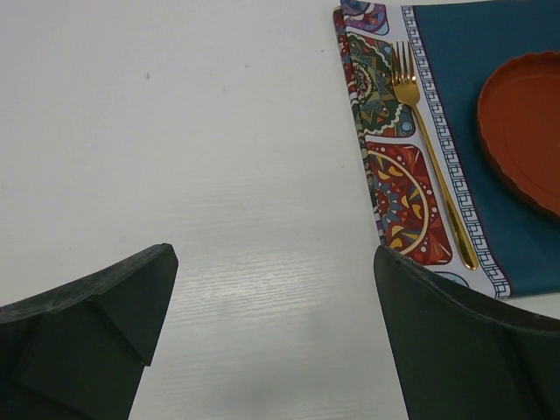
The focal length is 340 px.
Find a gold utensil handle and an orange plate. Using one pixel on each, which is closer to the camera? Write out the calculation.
Gold utensil handle: at (467, 254), depth ≈ 25.9 cm
Orange plate: at (520, 95), depth ≈ 31.8 cm
Compare the depths: 25.9 < 31.8
Closer: gold utensil handle
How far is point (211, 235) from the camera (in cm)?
26.5
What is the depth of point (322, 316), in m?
0.25
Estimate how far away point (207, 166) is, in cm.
28.4
